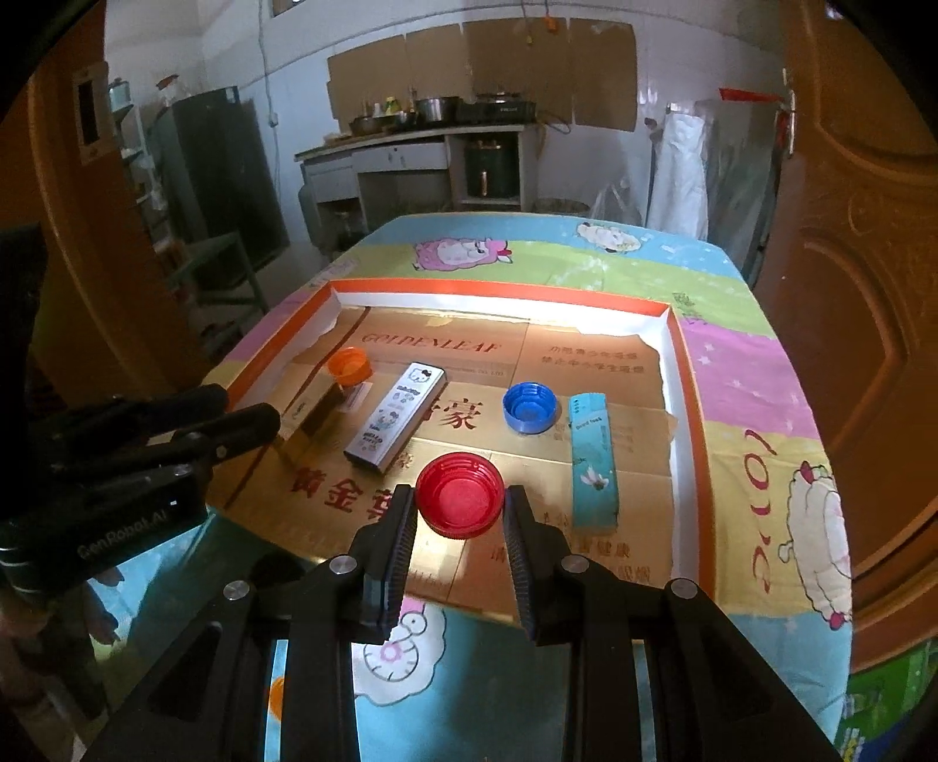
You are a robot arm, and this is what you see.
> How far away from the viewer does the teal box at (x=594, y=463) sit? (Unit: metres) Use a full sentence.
The distance from the camera to the teal box at (x=594, y=463) is 0.171 m.
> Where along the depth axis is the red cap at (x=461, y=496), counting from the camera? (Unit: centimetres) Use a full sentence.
The distance between the lens and the red cap at (x=461, y=496) is 12.5 cm.
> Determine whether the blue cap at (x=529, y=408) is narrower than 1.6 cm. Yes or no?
No.
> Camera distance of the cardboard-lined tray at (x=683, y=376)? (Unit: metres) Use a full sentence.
The camera sees the cardboard-lined tray at (x=683, y=376) at a depth of 0.195 m.
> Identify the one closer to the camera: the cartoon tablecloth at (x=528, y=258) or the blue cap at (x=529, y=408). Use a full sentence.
The nearer to the camera, of the cartoon tablecloth at (x=528, y=258) and the blue cap at (x=529, y=408), is the blue cap.
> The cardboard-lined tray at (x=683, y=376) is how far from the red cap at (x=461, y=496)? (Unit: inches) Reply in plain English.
Straight-line distance, the red cap at (x=461, y=496) to the cardboard-lined tray at (x=683, y=376): 6.4 in.
